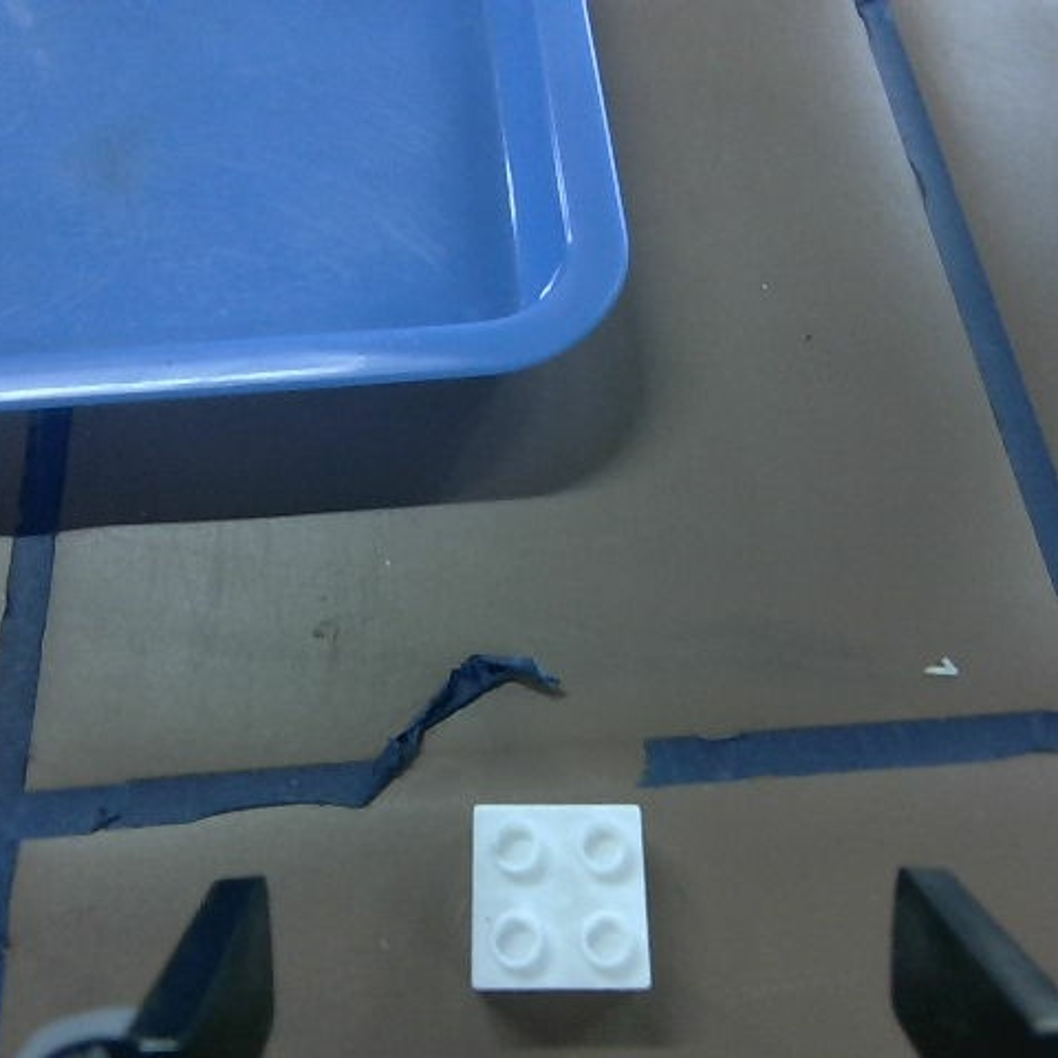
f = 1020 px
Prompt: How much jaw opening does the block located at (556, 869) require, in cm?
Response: Roughly 3cm.

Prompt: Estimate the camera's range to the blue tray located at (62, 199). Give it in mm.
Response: Roughly 282mm.

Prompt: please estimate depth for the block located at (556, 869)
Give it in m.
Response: Roughly 0.18m.

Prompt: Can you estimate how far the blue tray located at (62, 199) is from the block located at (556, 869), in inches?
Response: Roughly 9in.

